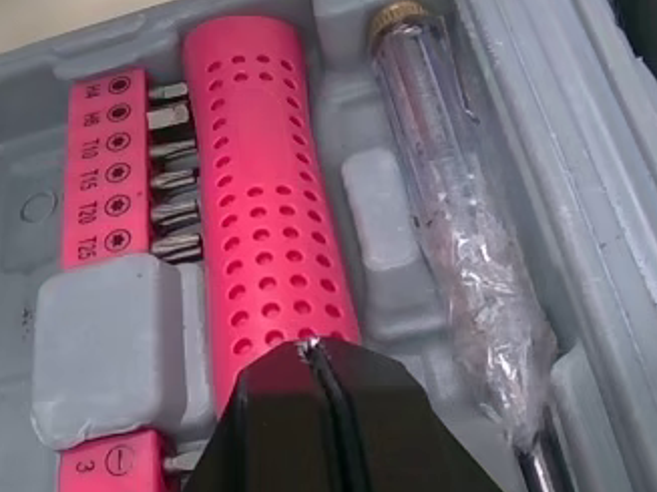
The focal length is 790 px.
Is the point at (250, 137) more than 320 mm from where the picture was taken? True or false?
False.
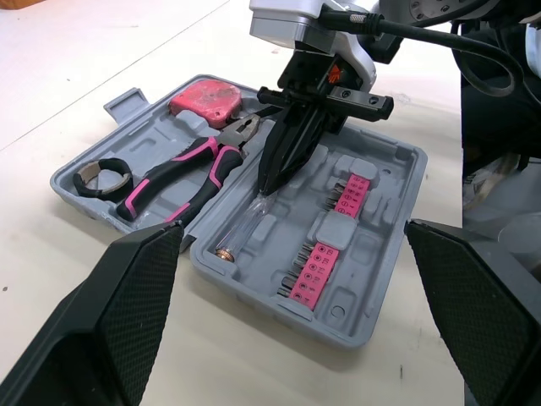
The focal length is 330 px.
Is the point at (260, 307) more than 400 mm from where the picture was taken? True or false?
False.
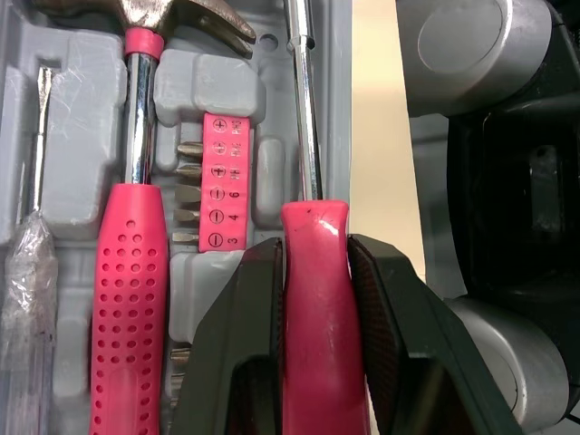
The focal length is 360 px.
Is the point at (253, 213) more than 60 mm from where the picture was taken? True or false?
True.
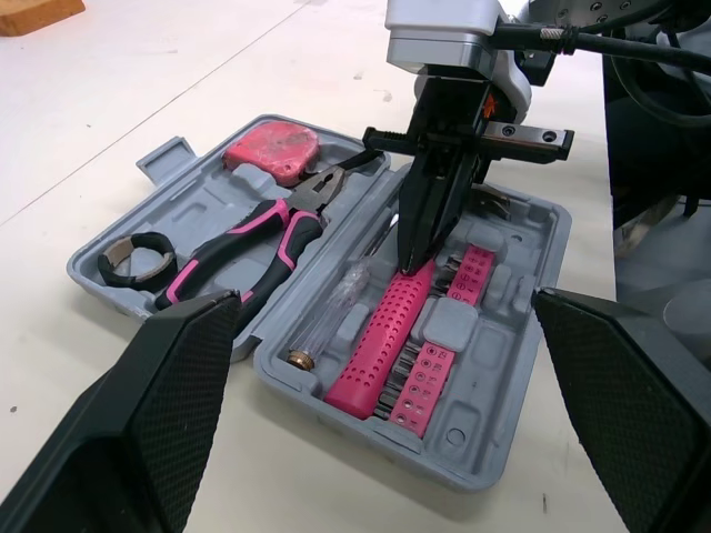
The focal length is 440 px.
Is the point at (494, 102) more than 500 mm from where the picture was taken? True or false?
False.
